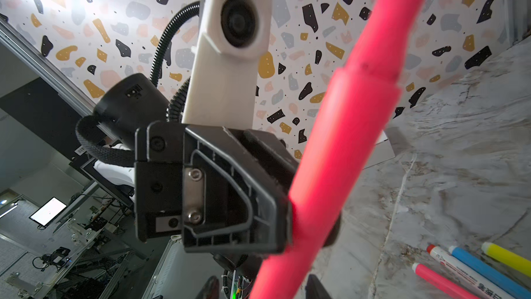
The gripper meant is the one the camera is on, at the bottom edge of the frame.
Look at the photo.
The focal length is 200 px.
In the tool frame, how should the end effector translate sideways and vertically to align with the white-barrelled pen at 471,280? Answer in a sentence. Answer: Move 24.5 cm right and 12.0 cm down.
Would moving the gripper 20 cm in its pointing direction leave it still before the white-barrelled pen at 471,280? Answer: No.
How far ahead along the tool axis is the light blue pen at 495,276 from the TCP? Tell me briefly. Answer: Roughly 9.0 cm.
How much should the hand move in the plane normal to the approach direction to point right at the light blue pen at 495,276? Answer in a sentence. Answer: Move the gripper 26.3 cm right and 10.8 cm down.
